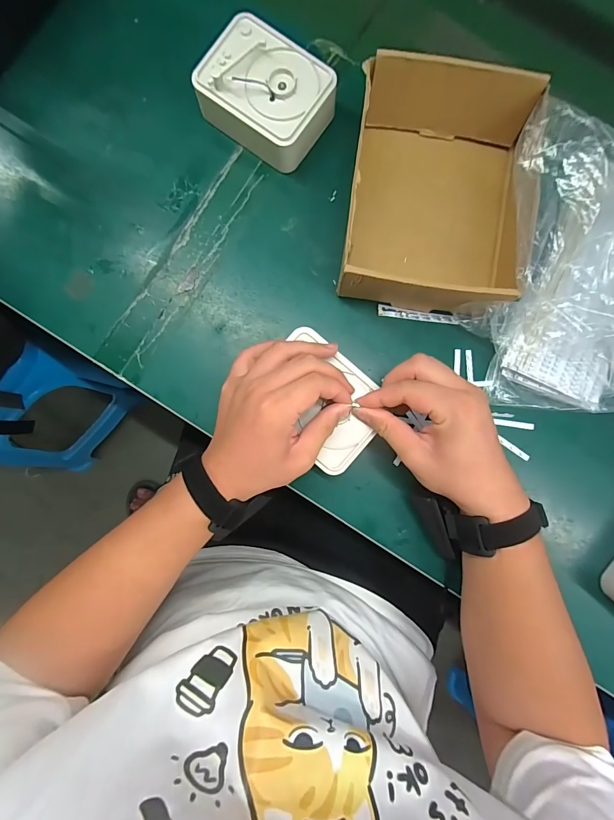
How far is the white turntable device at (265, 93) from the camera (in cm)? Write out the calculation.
Opposite edges: (206, 52), (322, 134)
Real size ≈ 15.2 cm
Size in the image = √((322 − 206)² + (134 − 52)²) = 142 px
Focal length ≈ 370 px
Distance from the camera = focal length × real size ÷ size in the image = 370 × 15.2 ÷ 142 = 39.6 cm
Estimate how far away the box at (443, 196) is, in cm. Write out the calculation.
Opposite edges: (458, 59), (420, 311)
Real size ≈ 26.0 cm
Size in the image = √((458 − 420)² + (311 − 59)²) = 255 px
Distance from the camera = focal length × real size ÷ size in the image = 370 × 26.0 ÷ 255 = 37.7 cm
